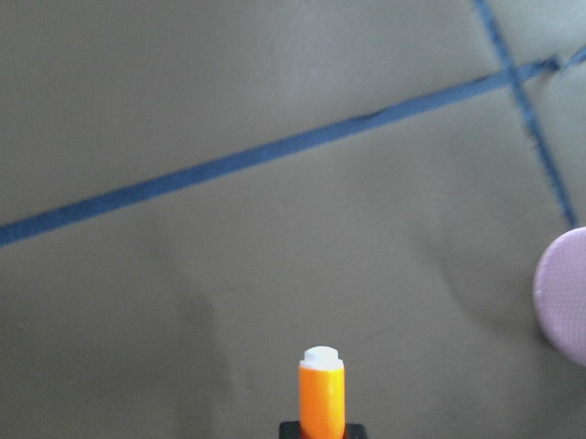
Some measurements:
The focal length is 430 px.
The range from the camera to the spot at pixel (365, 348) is 0.23 m.
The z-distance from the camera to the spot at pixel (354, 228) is 0.25 m.
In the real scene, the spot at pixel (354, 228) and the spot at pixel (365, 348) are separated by 0.07 m, point to point.
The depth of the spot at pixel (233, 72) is 0.25 m.
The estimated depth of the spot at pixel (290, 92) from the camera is 0.25 m.
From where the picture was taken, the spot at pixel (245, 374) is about 0.22 m away.
